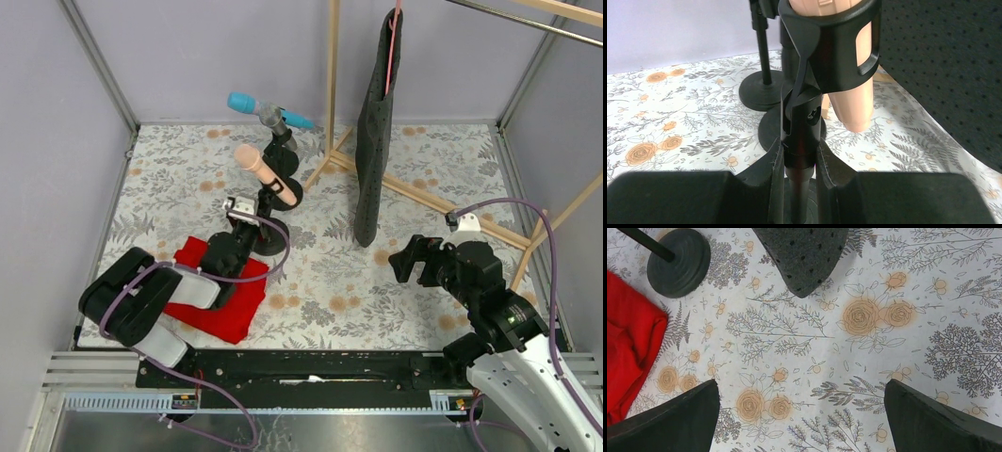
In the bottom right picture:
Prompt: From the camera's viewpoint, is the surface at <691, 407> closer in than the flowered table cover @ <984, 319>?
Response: Yep.

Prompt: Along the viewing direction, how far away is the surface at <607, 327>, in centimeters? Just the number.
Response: 46.4

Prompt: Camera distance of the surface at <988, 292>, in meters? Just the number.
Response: 0.283

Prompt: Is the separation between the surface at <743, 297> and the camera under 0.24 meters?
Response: Nope.

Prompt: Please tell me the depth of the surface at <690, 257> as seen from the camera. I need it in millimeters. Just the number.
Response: 425

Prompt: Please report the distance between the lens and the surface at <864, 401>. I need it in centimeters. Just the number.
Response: 30.6

